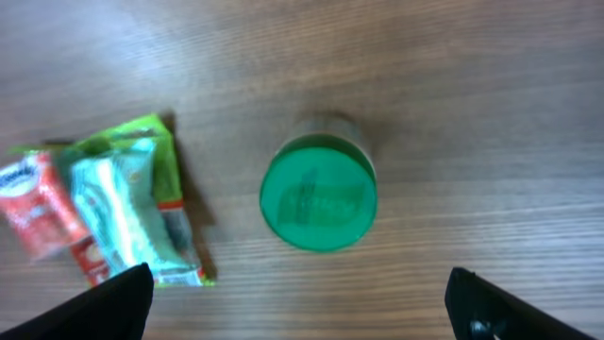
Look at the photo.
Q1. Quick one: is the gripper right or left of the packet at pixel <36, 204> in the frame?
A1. right

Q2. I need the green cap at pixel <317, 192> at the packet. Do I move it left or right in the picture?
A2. left

